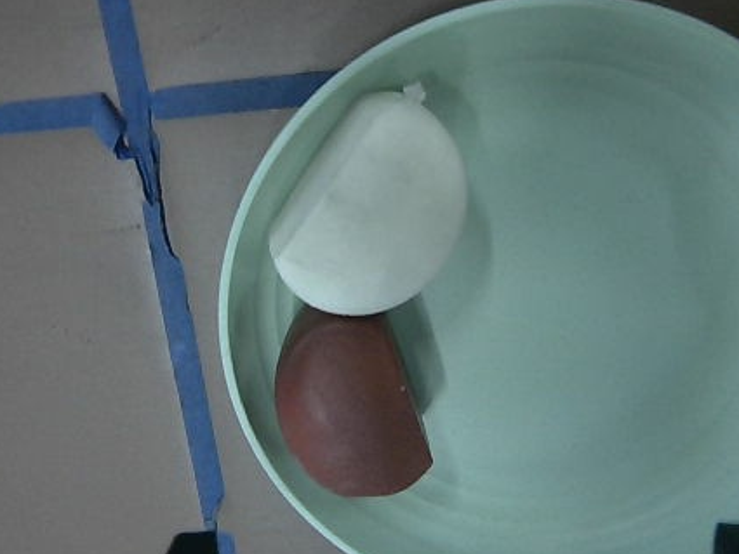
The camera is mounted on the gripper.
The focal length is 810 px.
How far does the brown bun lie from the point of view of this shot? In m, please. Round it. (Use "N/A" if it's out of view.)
approximately 0.24 meters
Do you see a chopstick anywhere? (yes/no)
no
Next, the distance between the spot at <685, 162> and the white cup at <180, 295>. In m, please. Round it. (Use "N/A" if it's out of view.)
N/A
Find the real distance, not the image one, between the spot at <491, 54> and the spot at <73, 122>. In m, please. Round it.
approximately 0.13 meters
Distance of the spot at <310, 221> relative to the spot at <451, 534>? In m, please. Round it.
approximately 0.13 meters
